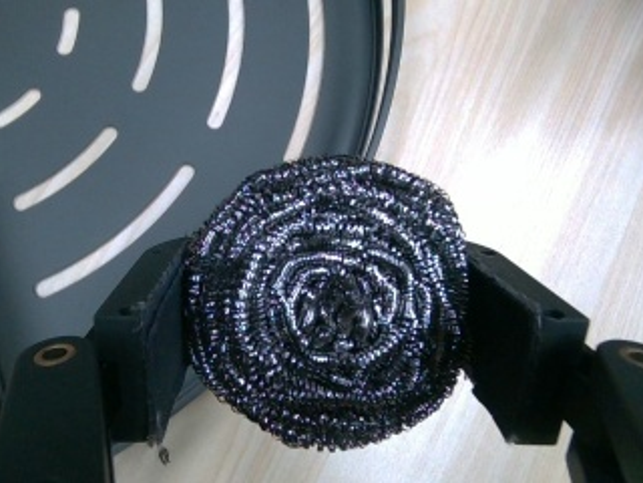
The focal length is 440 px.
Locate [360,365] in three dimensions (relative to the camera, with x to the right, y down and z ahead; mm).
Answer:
(7, 23, 82)

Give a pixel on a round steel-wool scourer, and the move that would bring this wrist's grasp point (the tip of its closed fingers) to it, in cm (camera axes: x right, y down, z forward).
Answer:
(328, 300), offset (0.3, 0.3, -3.2)

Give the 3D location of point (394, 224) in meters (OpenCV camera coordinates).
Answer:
(0.014, -0.003, 0.084)

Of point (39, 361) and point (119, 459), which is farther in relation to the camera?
point (119, 459)

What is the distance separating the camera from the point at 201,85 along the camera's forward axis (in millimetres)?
206

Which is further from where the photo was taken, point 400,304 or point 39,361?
point 400,304

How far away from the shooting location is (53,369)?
0.194 feet

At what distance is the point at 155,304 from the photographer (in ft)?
0.233

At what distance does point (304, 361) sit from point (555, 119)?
0.701 ft

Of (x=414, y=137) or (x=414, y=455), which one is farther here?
(x=414, y=137)

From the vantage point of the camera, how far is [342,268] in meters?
0.082

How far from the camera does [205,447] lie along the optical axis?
17.9 cm

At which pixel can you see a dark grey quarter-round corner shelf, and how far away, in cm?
[5,61], 19.3 cm

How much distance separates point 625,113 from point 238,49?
7.99 inches

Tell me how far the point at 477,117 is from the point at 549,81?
4.6cm

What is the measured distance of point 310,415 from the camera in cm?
8.2

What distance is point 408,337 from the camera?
8.4 cm

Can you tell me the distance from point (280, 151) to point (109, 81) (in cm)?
8.9

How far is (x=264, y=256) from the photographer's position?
8.2 cm
